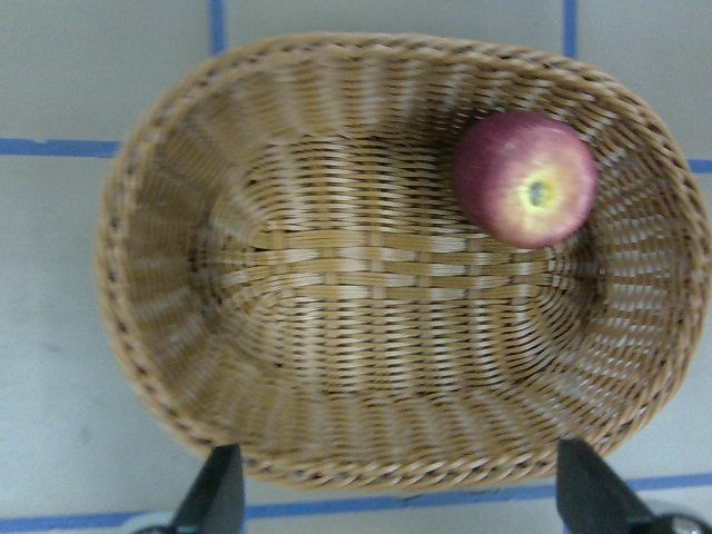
Operator: What is the distance between the camera and the apple?
Robot: 0.274 meters
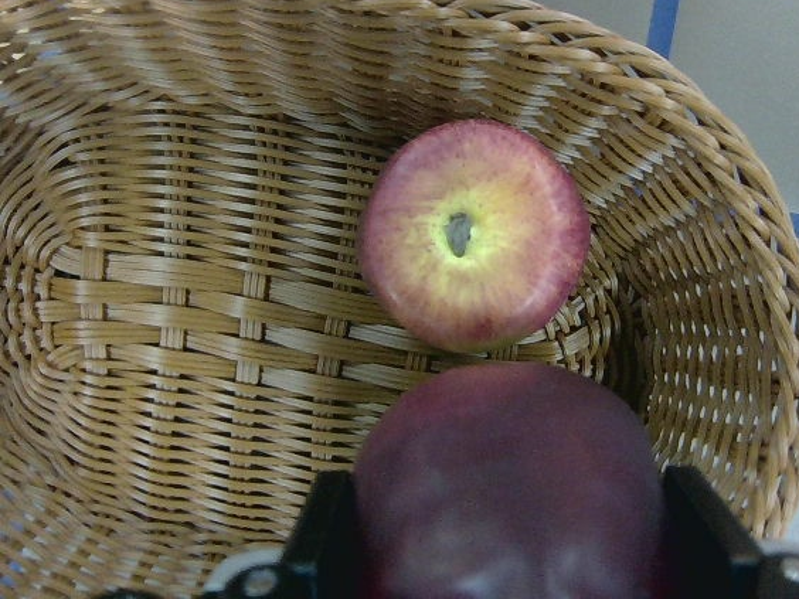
Operator: What is the distance between the camera and the apple near (473, 238)?
Robot: 0.187 meters
